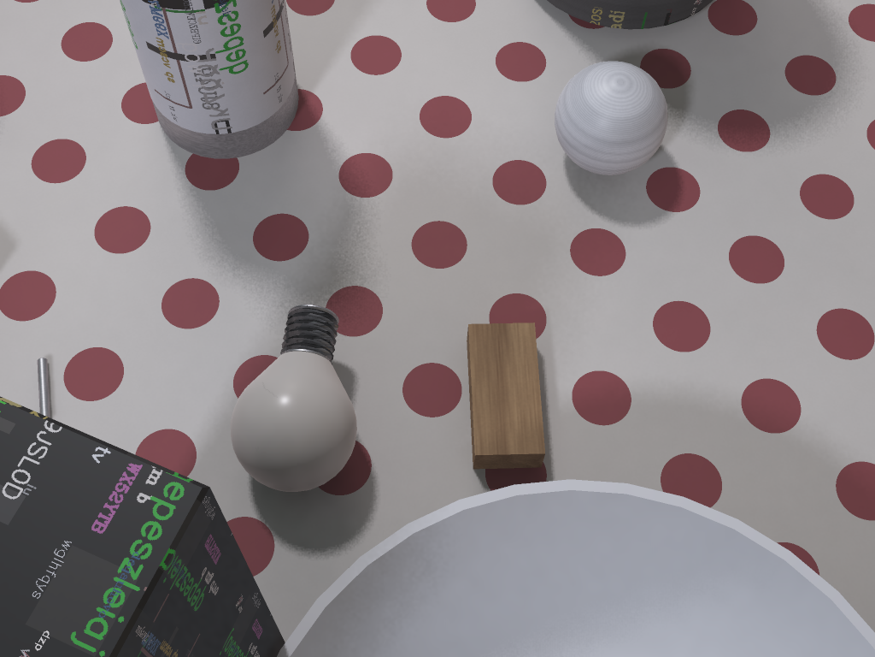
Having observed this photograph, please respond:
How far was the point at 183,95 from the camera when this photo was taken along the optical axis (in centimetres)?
38.5

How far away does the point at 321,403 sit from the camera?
333mm

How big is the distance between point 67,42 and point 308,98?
9.8cm

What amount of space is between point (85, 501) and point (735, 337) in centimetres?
26.1

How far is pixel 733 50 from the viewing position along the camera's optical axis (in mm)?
444

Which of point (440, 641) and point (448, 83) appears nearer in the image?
point (440, 641)

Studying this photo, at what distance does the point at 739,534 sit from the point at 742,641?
0.036m

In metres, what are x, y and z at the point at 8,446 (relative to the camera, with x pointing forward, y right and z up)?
(0.184, -0.070, -0.019)

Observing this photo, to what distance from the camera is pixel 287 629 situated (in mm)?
339

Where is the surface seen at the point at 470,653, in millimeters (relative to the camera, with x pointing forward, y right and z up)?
(323, 9, -93)

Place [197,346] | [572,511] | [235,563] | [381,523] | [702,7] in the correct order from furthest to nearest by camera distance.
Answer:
[702,7]
[197,346]
[381,523]
[572,511]
[235,563]

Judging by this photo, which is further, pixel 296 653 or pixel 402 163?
pixel 402 163

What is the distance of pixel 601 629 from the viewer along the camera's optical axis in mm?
326

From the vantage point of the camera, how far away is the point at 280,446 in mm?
329

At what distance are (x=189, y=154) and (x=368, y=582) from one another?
0.632 feet

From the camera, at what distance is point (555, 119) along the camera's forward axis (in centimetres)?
40.1

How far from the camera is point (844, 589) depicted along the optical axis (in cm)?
34.8

